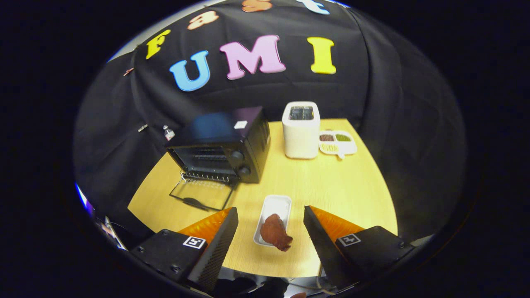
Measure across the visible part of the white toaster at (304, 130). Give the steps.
Real span ≈ 11.8 cm
Endpoints: (283, 130), (320, 130)
Apparent span = 320 − 283 = 37 px
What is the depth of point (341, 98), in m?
0.714
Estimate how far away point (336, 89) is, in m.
0.676
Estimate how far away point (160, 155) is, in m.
0.999
